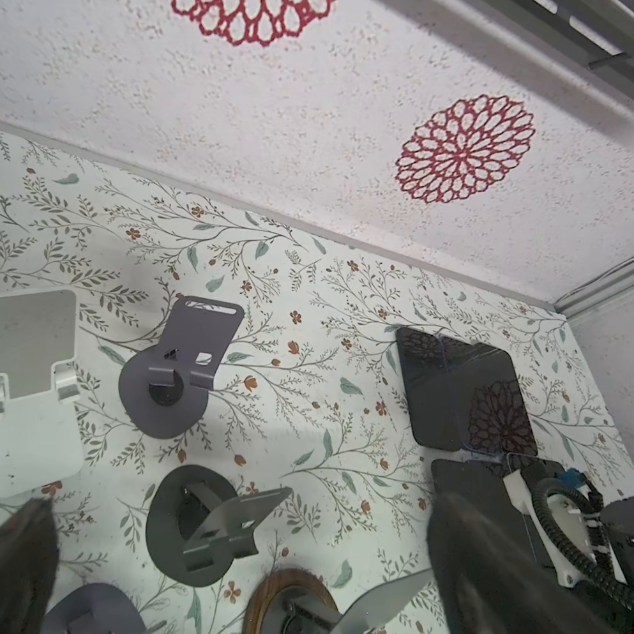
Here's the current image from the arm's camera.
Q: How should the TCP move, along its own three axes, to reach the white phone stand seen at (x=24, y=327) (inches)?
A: 5.9 inches to the left; 2.6 inches down; 6.8 inches forward
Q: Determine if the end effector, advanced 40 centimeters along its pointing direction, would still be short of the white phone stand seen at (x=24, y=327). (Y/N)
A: N
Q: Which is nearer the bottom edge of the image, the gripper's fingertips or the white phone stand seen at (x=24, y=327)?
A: the gripper's fingertips
